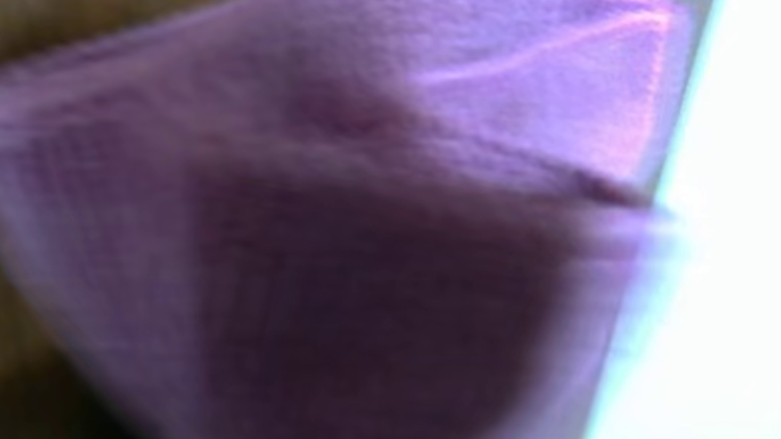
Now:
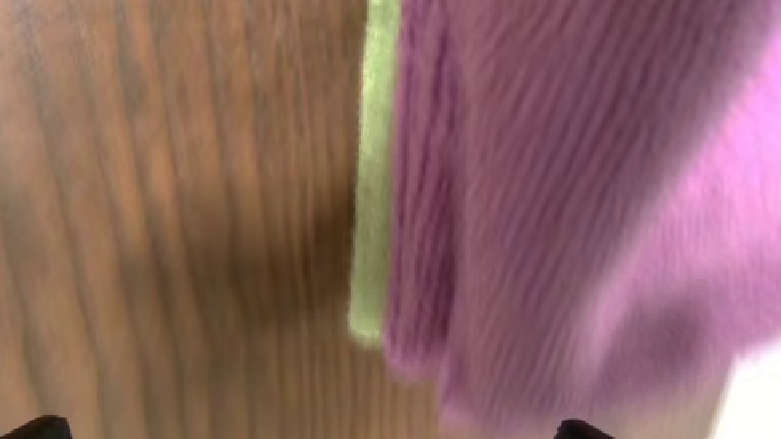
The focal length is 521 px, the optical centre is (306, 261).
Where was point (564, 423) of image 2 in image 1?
on the gripper
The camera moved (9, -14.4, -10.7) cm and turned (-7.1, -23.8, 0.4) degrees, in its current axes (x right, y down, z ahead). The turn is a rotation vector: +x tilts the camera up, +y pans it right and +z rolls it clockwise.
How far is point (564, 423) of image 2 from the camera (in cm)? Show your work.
In image 1: it moves with the camera, so can't triangulate
Depth by eye ≈ 9.2 cm
